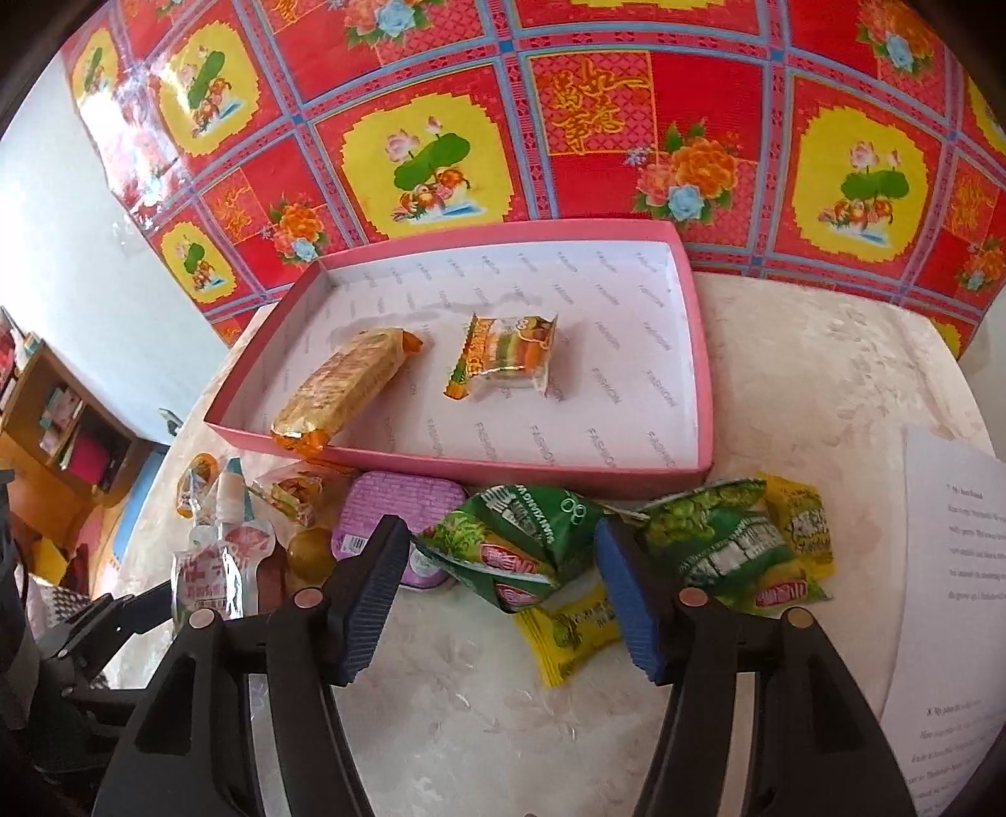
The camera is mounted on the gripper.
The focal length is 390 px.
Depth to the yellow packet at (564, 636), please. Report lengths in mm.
Roughly 110 mm.
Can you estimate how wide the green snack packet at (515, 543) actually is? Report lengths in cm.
roughly 4.4 cm
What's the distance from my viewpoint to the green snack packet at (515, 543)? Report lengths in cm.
I'd say 10.6 cm.
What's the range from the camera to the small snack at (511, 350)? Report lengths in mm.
I'd estimate 178 mm.
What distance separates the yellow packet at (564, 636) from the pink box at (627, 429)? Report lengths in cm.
Roughly 9.4 cm in a straight line.
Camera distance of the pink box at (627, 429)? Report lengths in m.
It's about 0.167 m away.
